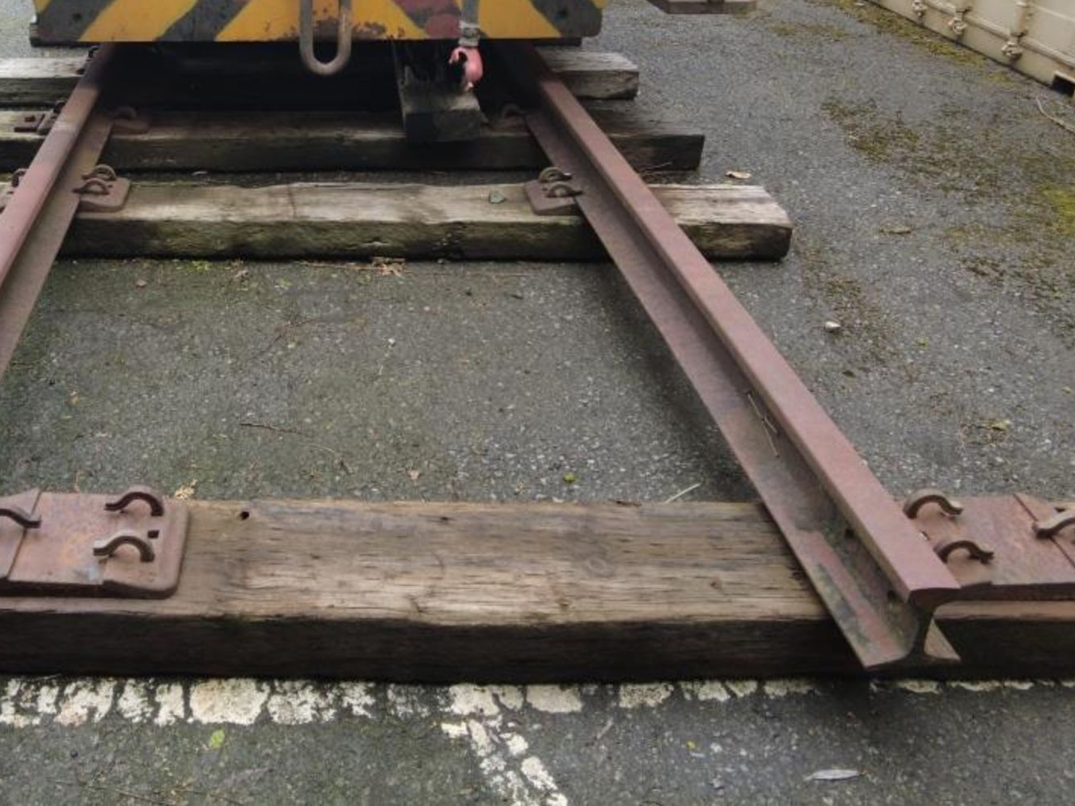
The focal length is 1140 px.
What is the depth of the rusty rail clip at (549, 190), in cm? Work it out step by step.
Edges: (524, 192), (582, 192)
Actual size ≈ 15.1 cm
Size in the image = 582 − 524 = 58 px
Depth = focal length × actual size / size in the image = 1140 × 15.1 / 58 = 296.8 cm
